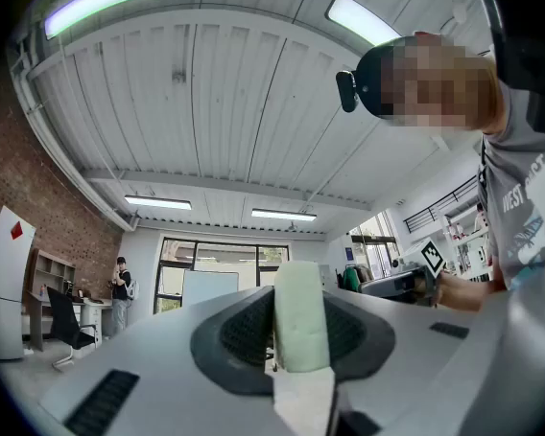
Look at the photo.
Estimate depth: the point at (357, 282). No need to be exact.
Somewhere near 3.4 m.
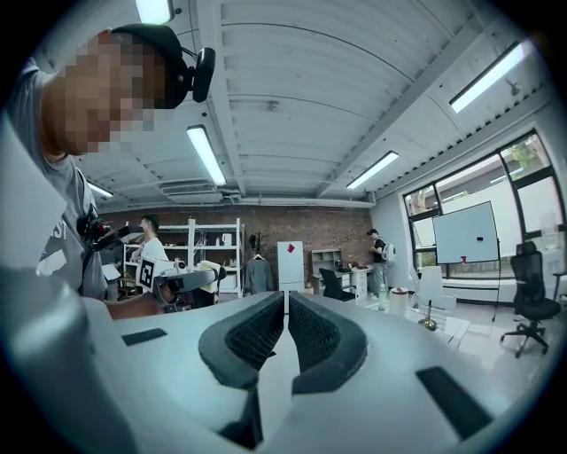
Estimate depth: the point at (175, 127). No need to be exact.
Somewhere near 1.2 m.
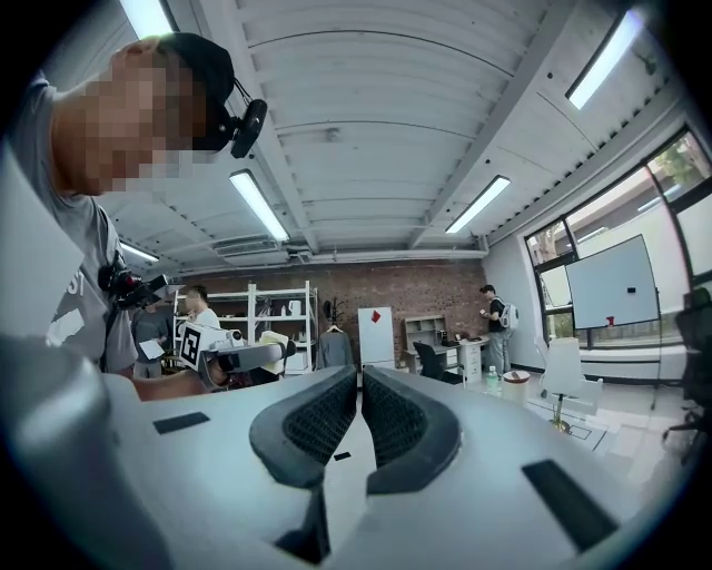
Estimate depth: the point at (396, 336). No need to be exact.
Somewhere near 3.1 m.
